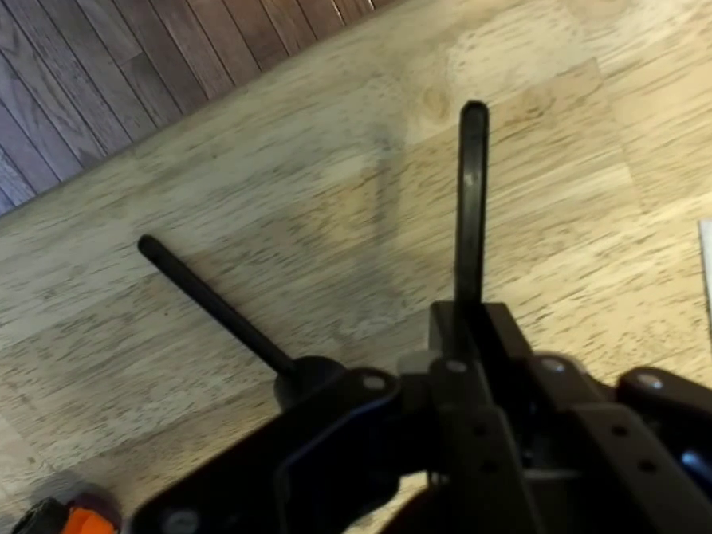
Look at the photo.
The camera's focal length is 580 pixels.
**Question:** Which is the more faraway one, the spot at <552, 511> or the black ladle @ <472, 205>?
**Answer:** It would be the black ladle @ <472, 205>.

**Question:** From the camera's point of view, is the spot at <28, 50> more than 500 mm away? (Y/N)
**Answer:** Y.

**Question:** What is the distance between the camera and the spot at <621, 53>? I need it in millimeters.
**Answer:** Depth: 199 mm.

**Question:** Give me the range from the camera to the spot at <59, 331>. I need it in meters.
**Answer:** I'd estimate 0.245 m.

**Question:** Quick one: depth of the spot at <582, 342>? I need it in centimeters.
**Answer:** 24.5 cm from the camera.

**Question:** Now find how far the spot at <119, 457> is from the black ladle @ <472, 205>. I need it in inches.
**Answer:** Approximately 8.2 in.

